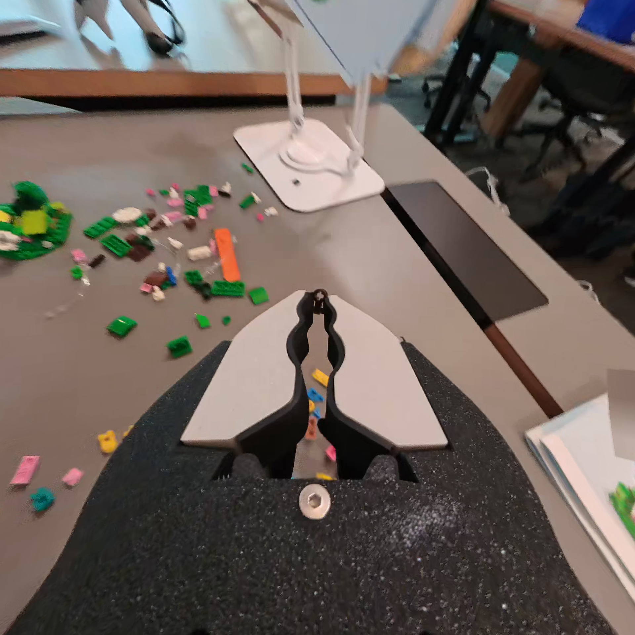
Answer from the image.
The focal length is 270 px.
Of the spot at pixel (617,339) and the spot at pixel (8,15), the one farther from the camera is the spot at pixel (8,15).
As the crow flies, the spot at pixel (8,15) to the spot at pixel (185,152) is thirty-seven centimetres.
The vector from the spot at pixel (492,321) to the spot at pixel (193,125) has a length of fifty-three centimetres.
Comparing how far the spot at pixel (304,179) and the spot at pixel (492,321) are from the camera, the nearer is the spot at pixel (492,321).
The distance separating the spot at pixel (414,23) and the spot at pixel (617,339) is roughly thirty-eight centimetres.
